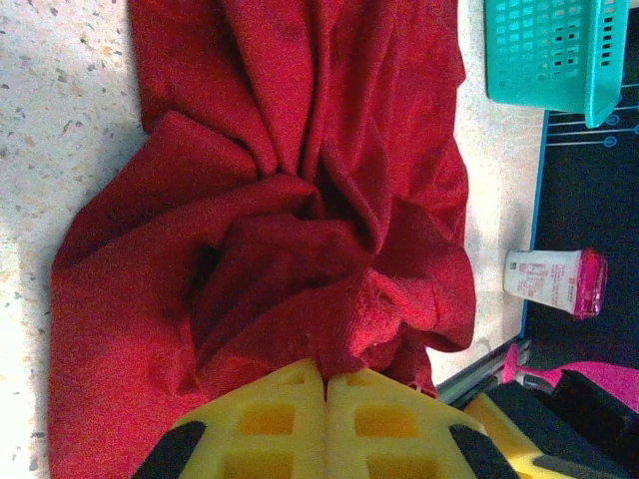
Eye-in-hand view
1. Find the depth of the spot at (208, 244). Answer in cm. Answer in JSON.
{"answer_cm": 15.1}
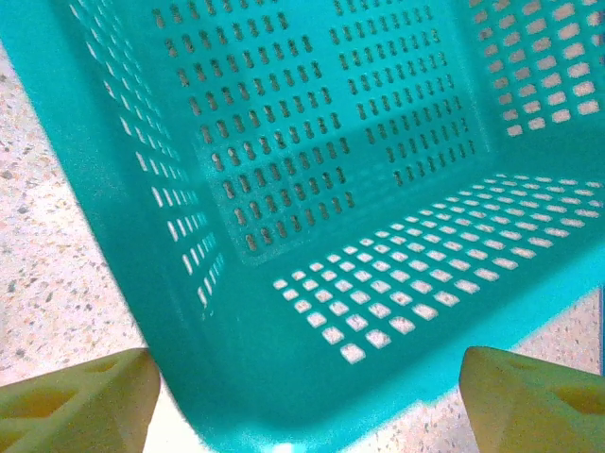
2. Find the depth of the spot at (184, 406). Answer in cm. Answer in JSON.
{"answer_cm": 9.3}
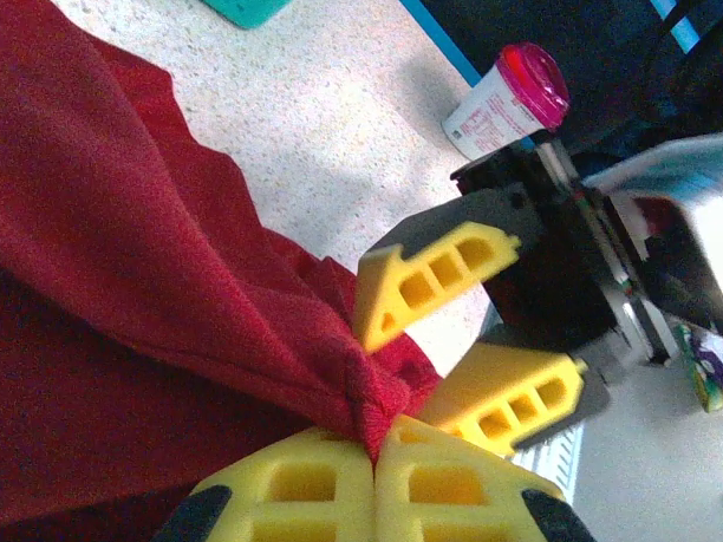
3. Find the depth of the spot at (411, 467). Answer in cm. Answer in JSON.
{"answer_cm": 7.0}
